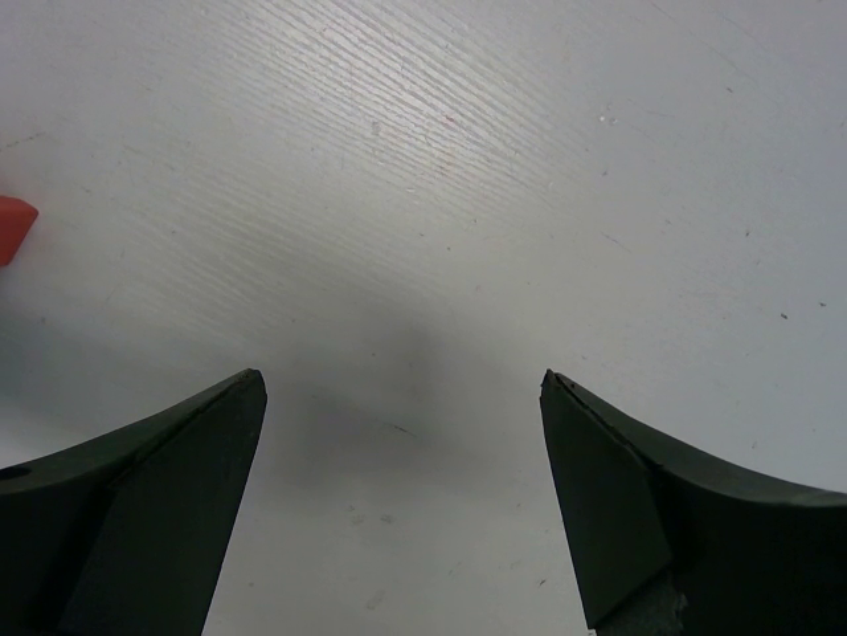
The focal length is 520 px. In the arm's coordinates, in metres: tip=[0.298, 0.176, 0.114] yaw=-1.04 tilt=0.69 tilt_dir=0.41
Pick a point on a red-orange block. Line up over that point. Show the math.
Red-orange block: at (19, 215)
Going straight down, the gripper lands at: (389, 316)
Offset right in the picture ≈ -0.152 m
Offset up in the picture ≈ 0.047 m
Picture right, in the arm's axes = (cos(yaw), sin(yaw)) = (cos(-1.04), sin(-1.04)) = (0.506, -0.862)
Picture up, in the arm's axes = (-sin(yaw), cos(yaw)) = (0.862, 0.506)
Move = offset right * picture right + offset up * picture up = -0.152 * (0.506, -0.862) + 0.047 * (0.862, 0.506) = (-0.036, 0.155) m
Goal = tip + move = (0.298, 0.176) + (-0.036, 0.155) = (0.262, 0.331) m
Distance to move = sqrt((-0.036)^2 + 0.155^2) = 0.159 m
Lined up already (within 0.02 m)? 0.159 >= 0.02, so no
